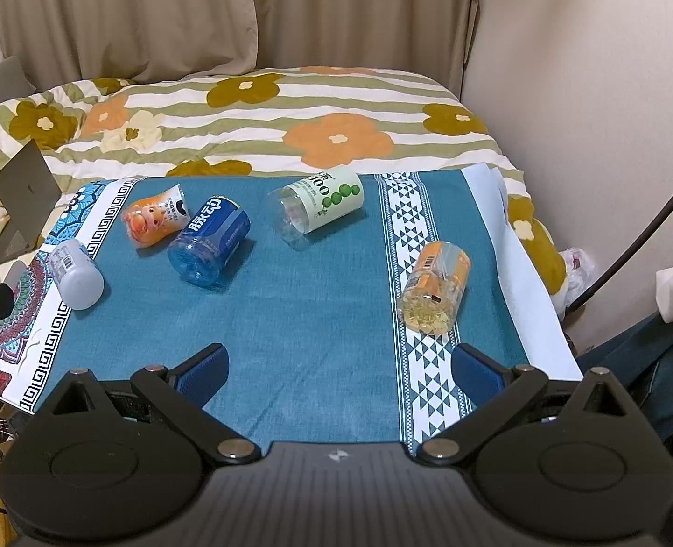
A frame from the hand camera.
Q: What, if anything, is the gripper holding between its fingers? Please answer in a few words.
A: Nothing
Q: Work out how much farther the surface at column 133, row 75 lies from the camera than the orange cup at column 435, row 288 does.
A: 38.0 inches
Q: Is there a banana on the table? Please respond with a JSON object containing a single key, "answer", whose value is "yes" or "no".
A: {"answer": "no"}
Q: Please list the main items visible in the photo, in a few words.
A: Bottles and containers, patterned tablecloth, floral striped bedding, curtain, gripper
